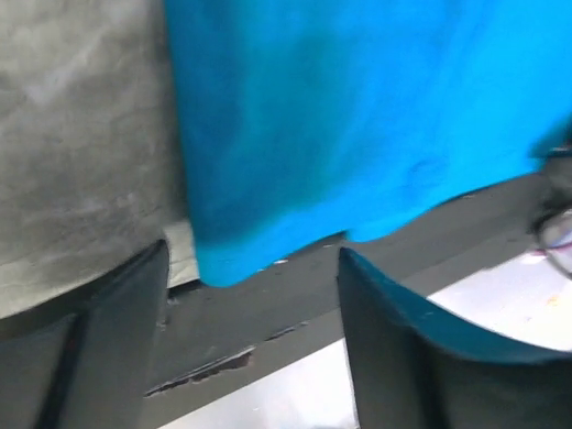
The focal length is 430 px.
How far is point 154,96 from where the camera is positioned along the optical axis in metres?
0.11

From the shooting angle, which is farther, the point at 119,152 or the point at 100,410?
the point at 119,152

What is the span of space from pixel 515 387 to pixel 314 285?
181 millimetres

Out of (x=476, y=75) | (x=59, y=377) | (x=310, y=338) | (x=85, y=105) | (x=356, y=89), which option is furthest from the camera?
(x=310, y=338)

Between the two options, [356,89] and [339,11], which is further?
[356,89]

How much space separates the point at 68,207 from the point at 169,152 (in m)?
0.03

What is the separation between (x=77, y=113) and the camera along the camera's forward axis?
0.10 meters

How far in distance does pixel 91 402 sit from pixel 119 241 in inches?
2.33

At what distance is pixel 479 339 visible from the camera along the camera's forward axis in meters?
0.07

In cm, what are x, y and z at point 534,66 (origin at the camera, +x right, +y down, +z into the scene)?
(10.6, -6.3, 18.4)

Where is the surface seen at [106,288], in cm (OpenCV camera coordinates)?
(-4.2, 1.7, 10.0)

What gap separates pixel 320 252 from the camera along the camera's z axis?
211 mm

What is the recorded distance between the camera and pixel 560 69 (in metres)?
0.20

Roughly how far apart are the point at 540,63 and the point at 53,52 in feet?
0.62

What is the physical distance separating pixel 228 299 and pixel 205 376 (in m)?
0.06

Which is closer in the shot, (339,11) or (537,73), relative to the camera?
(339,11)

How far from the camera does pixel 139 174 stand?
123mm

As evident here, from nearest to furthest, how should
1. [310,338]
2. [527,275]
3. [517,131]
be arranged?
[517,131] < [310,338] < [527,275]

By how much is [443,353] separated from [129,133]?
9.1 cm

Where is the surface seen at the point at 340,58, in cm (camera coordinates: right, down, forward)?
(1.6, -4.6, 12.7)

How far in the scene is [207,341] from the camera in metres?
0.21

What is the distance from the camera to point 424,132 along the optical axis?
173 millimetres

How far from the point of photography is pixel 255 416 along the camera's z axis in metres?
0.34
